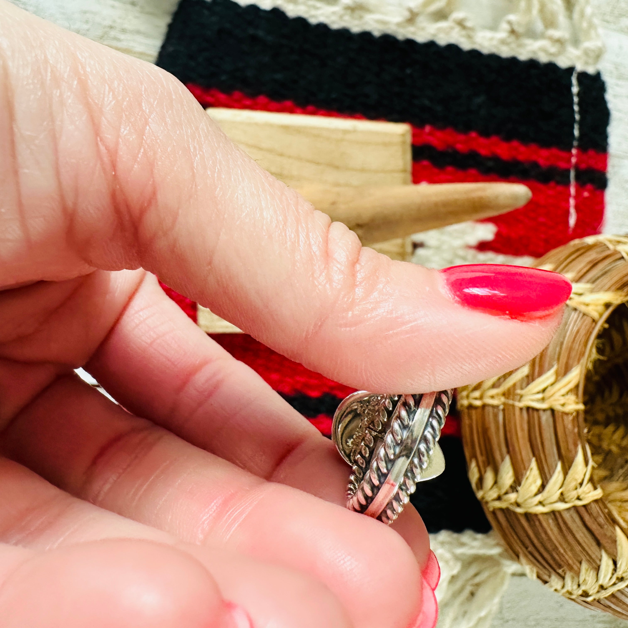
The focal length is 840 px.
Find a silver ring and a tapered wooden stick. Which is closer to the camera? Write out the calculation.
Silver ring: at (390, 447), depth ≈ 14.1 cm
Tapered wooden stick: at (411, 205), depth ≈ 20.7 cm
Depths: 14.1 < 20.7
Closer to the camera: silver ring
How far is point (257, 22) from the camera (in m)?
0.226
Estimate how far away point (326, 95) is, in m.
0.231
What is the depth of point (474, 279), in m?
0.139
